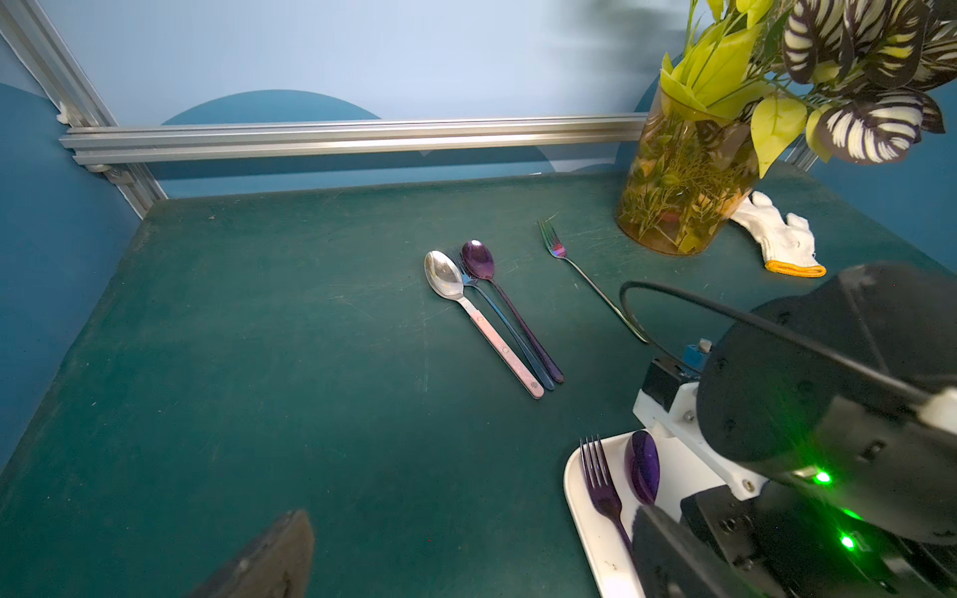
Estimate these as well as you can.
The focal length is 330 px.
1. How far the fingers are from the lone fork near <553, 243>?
roughly 40.7 cm
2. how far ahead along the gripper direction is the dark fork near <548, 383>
roughly 20.7 cm
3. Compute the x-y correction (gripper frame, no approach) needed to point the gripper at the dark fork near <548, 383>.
right by 7.5 cm, down by 11.6 cm
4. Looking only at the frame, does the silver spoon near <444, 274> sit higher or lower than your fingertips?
higher
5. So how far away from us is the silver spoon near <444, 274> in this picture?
roughly 38.7 cm
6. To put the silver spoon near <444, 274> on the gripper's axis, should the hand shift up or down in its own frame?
down
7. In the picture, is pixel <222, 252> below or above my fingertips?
above
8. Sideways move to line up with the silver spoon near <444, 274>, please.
left by 3.3 cm
